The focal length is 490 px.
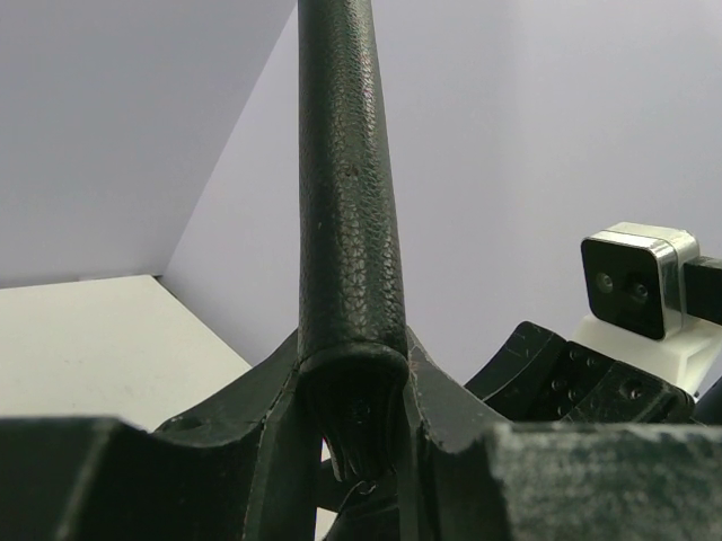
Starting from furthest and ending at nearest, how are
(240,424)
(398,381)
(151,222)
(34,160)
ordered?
1. (151,222)
2. (34,160)
3. (398,381)
4. (240,424)

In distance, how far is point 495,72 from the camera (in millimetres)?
745

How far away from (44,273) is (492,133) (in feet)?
2.433

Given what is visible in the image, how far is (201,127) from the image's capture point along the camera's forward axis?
86.3cm

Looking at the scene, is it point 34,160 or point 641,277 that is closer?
point 641,277

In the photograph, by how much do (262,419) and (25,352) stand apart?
72.0 centimetres

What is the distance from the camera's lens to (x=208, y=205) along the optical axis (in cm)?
96.8

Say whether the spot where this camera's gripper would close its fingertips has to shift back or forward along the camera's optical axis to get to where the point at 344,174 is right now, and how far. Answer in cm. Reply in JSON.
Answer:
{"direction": "back", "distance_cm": 3.8}

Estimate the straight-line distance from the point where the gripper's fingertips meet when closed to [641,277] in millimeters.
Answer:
125

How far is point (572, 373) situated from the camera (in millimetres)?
203

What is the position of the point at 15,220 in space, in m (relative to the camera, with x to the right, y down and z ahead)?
(-0.483, -0.070, 0.693)

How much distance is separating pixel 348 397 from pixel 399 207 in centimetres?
72.6

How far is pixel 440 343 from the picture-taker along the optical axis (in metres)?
0.802

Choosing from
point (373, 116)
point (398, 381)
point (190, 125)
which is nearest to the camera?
point (398, 381)

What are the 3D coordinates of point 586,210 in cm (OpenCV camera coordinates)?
(33.7, -9.0, 71.8)

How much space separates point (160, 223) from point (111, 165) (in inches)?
7.09

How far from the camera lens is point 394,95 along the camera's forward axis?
2.628 feet

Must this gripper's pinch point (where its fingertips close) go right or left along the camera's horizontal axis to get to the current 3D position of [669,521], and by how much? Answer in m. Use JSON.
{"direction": "right", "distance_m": 0.019}

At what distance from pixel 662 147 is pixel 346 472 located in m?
0.744

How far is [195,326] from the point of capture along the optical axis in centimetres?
90.6

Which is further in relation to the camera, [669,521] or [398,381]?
[398,381]

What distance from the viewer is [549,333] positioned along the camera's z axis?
211 mm

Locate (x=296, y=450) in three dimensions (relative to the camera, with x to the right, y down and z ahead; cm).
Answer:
(-1.3, 3.6, 9.6)

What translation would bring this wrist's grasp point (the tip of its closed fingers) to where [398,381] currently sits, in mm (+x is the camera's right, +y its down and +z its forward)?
(8, 3, -53)

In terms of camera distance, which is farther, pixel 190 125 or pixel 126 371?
pixel 190 125

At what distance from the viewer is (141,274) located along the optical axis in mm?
971

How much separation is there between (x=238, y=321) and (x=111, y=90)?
17.71 inches
